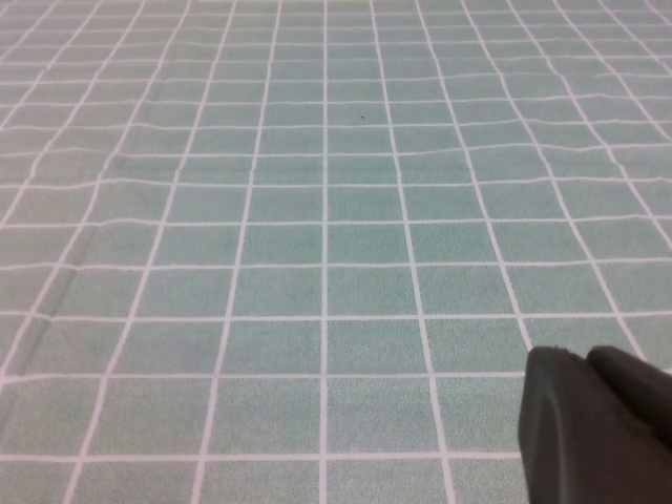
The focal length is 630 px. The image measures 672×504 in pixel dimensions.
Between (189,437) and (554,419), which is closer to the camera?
(554,419)

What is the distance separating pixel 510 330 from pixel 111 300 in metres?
0.184

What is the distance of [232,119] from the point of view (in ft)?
1.441

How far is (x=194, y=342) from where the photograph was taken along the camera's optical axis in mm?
279

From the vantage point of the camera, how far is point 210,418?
24.8 cm

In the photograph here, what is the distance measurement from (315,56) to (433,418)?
0.360 metres

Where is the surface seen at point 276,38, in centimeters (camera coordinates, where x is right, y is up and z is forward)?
(-4.8, 19.2, 54.9)

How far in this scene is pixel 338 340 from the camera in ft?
0.907

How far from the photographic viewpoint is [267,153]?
0.402m

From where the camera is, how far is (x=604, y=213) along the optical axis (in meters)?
0.338

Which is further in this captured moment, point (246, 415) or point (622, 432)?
point (246, 415)

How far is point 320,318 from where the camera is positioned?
28.7cm

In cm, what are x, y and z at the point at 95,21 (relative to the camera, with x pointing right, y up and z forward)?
(-22.1, 22.3, 59.6)

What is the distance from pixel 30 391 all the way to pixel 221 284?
0.093 metres

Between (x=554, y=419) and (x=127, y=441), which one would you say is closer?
(x=554, y=419)

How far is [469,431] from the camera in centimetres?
23.8

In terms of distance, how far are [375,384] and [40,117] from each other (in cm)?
33.4

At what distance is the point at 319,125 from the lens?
427 millimetres

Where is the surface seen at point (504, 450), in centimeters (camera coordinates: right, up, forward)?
(6.2, -6.9, 23.1)

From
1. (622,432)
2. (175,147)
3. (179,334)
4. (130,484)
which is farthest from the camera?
(175,147)

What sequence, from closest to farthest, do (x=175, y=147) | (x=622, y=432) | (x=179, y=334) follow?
(x=622, y=432)
(x=179, y=334)
(x=175, y=147)

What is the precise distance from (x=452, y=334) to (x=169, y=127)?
258 millimetres

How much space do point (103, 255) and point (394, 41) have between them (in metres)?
0.321
